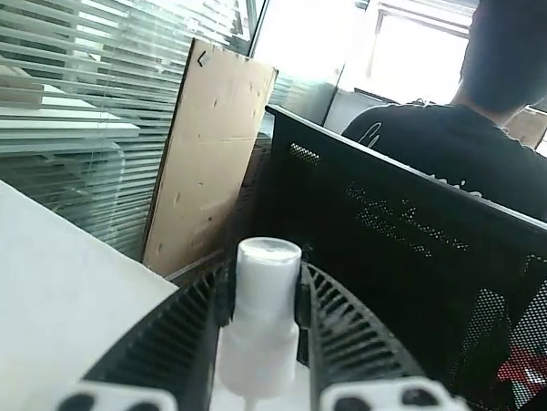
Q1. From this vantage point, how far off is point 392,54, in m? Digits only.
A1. 2.121

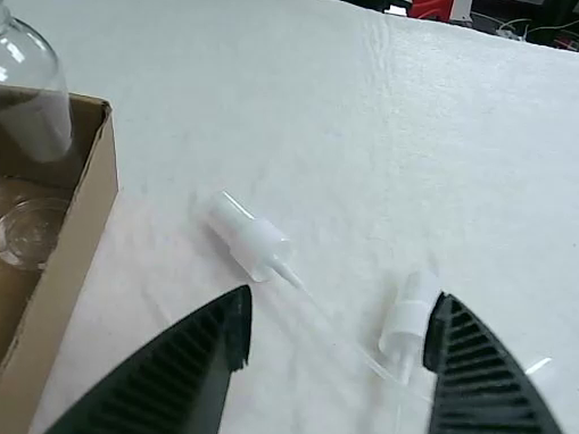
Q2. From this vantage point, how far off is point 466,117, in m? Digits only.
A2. 0.325

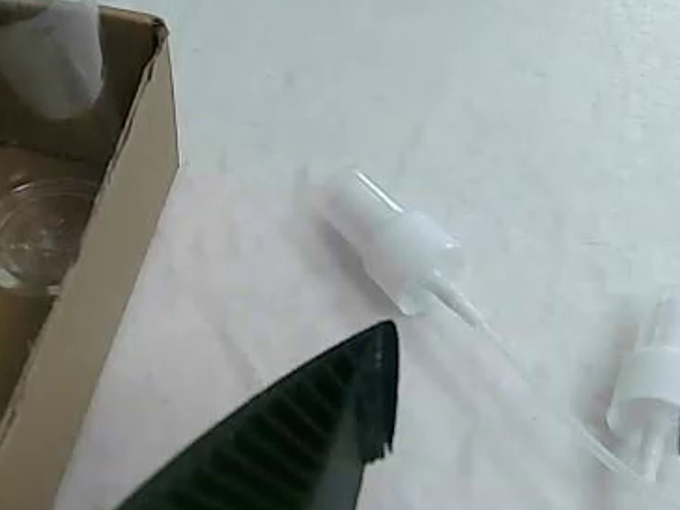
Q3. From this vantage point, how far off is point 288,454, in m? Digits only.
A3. 0.109

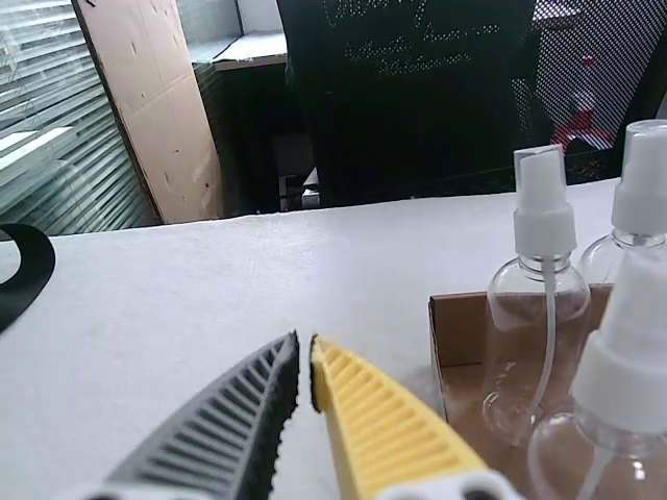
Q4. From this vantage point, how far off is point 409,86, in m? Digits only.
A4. 0.581

